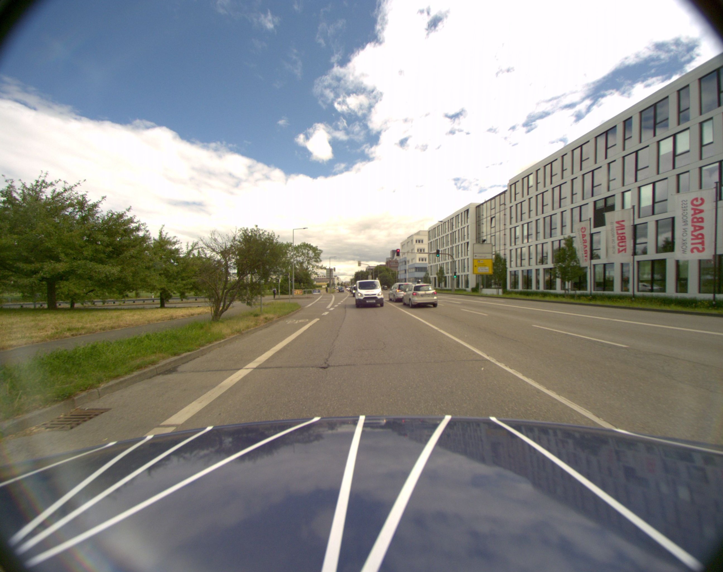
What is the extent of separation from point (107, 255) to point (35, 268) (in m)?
2.27

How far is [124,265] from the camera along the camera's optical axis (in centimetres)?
1336

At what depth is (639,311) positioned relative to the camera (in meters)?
11.4

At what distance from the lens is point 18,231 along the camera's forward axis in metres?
10.5

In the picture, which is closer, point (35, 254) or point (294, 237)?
point (35, 254)

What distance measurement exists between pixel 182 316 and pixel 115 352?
899 centimetres

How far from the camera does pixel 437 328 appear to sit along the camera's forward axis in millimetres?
9314

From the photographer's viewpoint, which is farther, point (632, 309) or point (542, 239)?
point (542, 239)

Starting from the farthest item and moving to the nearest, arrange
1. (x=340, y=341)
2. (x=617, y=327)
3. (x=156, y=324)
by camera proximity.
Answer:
1. (x=156, y=324)
2. (x=617, y=327)
3. (x=340, y=341)

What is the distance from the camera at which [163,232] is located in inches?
846

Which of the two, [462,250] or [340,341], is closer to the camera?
[340,341]

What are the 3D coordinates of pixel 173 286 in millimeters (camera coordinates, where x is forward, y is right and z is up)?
(17301, -12883, 179)

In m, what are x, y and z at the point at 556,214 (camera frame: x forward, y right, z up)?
(33.04, 25.17, 9.71)

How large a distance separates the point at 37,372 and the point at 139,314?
35.8ft

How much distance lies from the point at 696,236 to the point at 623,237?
445 cm

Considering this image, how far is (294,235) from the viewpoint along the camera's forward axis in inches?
1492

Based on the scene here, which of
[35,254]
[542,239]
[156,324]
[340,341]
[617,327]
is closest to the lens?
[340,341]

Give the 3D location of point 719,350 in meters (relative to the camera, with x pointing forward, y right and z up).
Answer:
(5.49, 7.72, -1.33)

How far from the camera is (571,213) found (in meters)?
30.9

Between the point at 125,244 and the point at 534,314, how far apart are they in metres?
20.6

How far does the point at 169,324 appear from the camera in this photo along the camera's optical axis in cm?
1119

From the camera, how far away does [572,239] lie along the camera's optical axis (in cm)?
2517

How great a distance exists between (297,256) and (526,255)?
5256cm
